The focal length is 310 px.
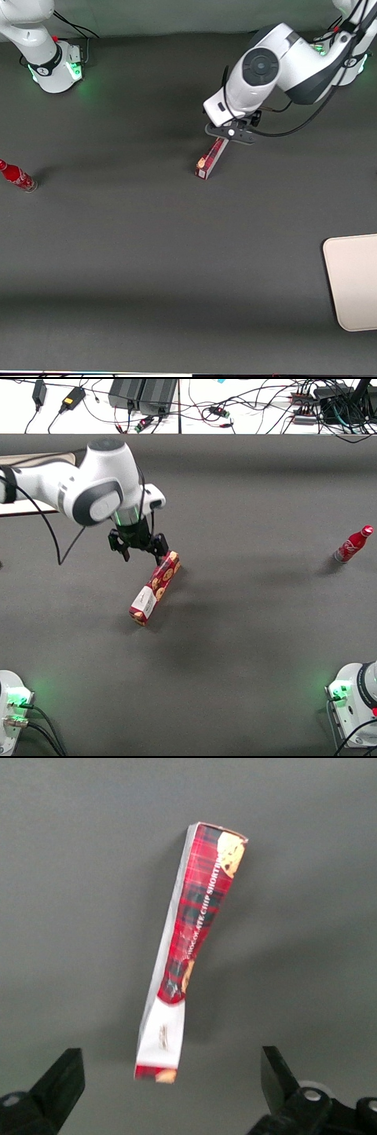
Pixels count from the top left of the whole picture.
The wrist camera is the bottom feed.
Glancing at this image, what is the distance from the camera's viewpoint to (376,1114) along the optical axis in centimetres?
8.7

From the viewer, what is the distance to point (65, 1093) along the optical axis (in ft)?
0.419

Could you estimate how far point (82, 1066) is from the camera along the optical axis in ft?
0.488

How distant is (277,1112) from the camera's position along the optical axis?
91 millimetres

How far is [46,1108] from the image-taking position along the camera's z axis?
11.2cm
